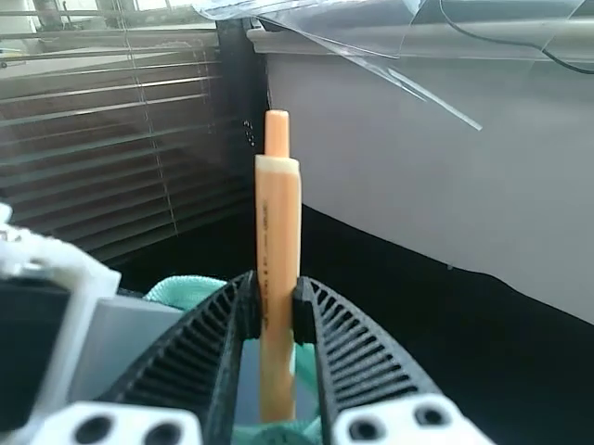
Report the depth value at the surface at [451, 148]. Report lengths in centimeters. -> Close to 45 cm.
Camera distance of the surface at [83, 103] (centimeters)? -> Maybe 53 cm.
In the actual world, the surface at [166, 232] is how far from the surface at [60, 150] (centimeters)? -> About 18 cm.
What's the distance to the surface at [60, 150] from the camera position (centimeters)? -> 53 cm, roughly.
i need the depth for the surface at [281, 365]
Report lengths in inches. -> It's 5 in away.
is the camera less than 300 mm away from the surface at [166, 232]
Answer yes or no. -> No.
